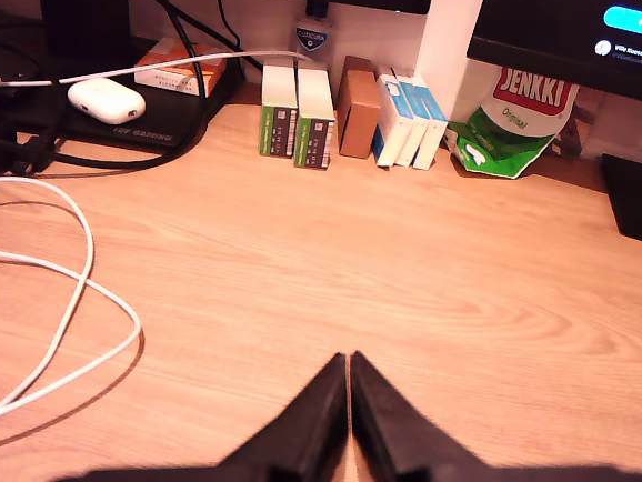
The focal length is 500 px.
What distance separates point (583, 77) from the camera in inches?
17.08

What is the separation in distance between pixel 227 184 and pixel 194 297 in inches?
5.42

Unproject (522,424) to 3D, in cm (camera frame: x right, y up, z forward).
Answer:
(10.8, -9.9, 26.4)

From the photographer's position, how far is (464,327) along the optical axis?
0.320m

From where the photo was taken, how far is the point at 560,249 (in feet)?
1.366

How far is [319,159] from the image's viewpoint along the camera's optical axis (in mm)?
459

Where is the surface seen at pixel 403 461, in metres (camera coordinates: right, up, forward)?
(0.013, -0.035, 0.077)

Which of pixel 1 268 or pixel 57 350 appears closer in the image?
pixel 57 350

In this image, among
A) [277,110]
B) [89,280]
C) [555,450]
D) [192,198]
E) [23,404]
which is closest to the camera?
[23,404]

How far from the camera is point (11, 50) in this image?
1.661 feet

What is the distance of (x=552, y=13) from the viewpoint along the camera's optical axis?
42.1 cm

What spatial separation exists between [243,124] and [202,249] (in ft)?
0.701

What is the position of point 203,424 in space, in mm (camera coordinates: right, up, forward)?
(-56, -88, 238)

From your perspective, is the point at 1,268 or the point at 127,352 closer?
the point at 127,352

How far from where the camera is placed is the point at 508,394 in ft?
0.916

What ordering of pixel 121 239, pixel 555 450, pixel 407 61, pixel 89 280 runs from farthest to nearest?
pixel 407 61 → pixel 121 239 → pixel 89 280 → pixel 555 450

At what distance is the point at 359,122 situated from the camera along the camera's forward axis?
48.2 centimetres

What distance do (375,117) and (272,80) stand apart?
0.354 feet

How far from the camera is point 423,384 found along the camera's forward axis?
277mm

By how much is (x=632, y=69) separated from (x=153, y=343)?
429mm

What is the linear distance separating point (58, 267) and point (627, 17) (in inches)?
18.07

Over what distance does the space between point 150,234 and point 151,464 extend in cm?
17.2

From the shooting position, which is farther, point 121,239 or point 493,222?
point 493,222
